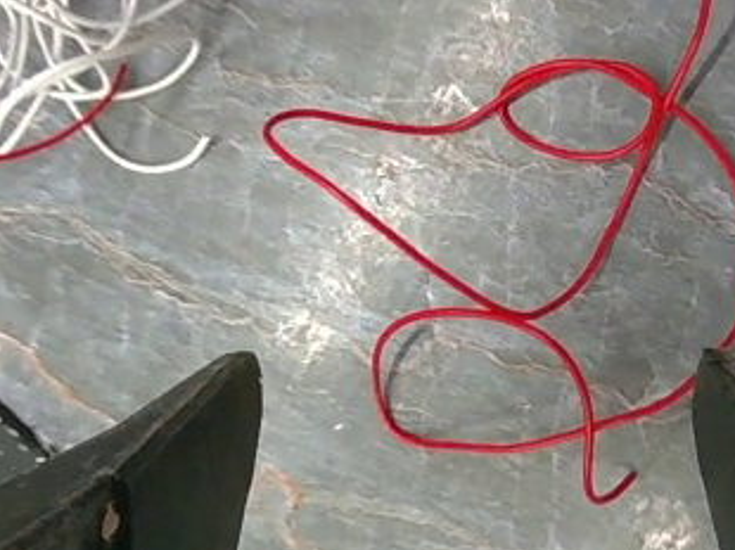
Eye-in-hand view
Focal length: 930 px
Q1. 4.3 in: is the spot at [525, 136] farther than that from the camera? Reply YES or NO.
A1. YES

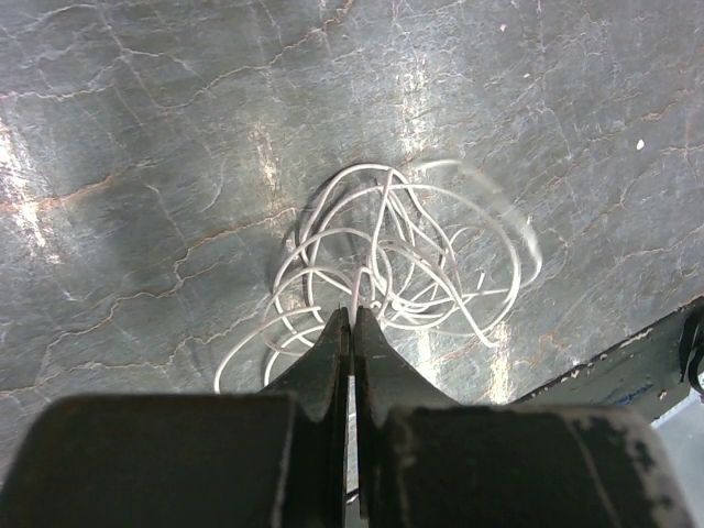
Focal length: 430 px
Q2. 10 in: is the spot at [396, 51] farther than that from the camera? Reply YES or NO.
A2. NO

